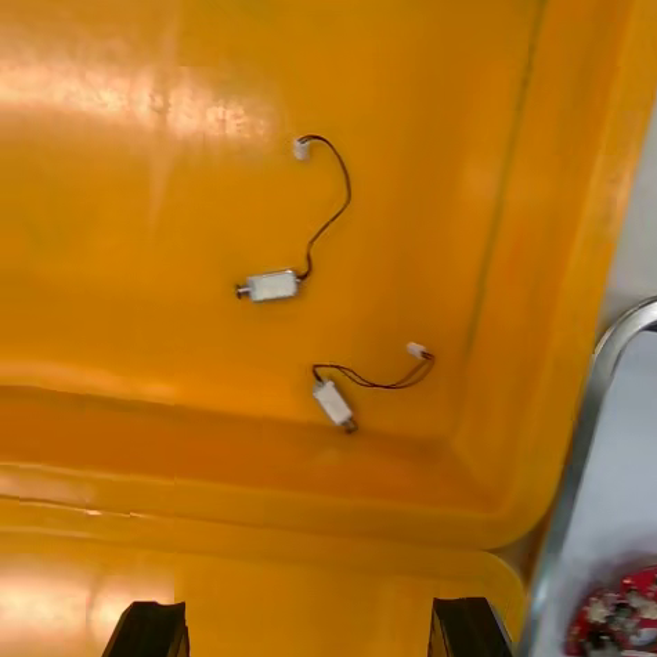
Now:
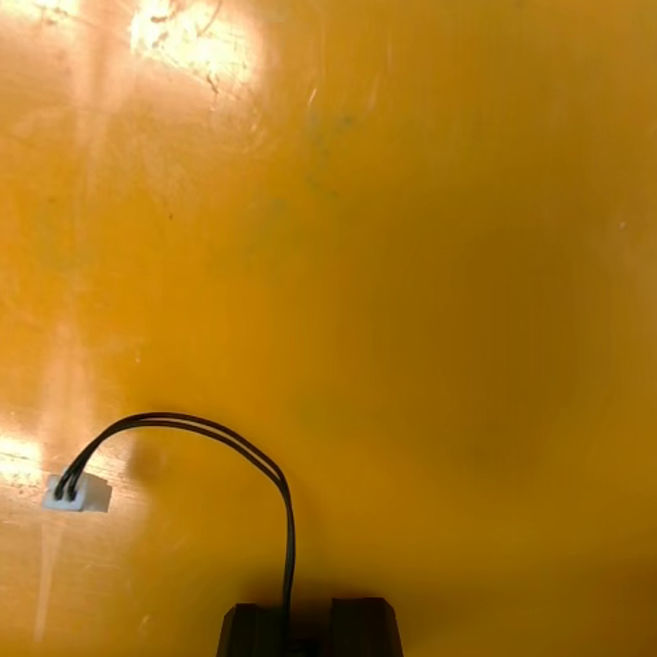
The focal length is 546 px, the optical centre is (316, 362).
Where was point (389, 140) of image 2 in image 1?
[255, 62]
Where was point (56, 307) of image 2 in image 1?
[155, 130]
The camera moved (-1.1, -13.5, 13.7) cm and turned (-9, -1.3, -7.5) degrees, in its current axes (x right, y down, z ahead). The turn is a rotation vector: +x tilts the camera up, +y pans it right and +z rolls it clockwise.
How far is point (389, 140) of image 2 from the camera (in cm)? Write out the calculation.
Match in image 1: (255, 62)
Lens distortion: small
Without the rotation = (255, 62) rotated by (9, 1.3, 7.5) degrees = (311, -66)
Shift in y = -66 - 140 = -206 px
Pixels from centre = -66 - 362 = -428 px
Depth = (focal length · move down - pixels from centre · move ahead) / shift = (546 · (-13.5) - (-428) · 13.7) / (-206) = (-7371 - (-5863.6)) / (-206) = -1507.4 / (-206) = 7.3 cm
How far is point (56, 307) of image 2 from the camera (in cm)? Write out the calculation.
Match in image 1: (155, 130)
Lens distortion: small
Without the rotation = (155, 130) rotated by (9, 1.3, 7.5) degrees = (195, 2)
Shift in y = 2 - 307 = -305 px
Pixels from centre = 2 - 362 = -360 px
Depth = (focal length · move down - pixels from centre · move ahead) / shift = (546 · (-13.5) - (-360) · 13.7) / (-305) = (-7371 - (-4932)) / (-305) = -2439 / (-305) = 8.0 cm
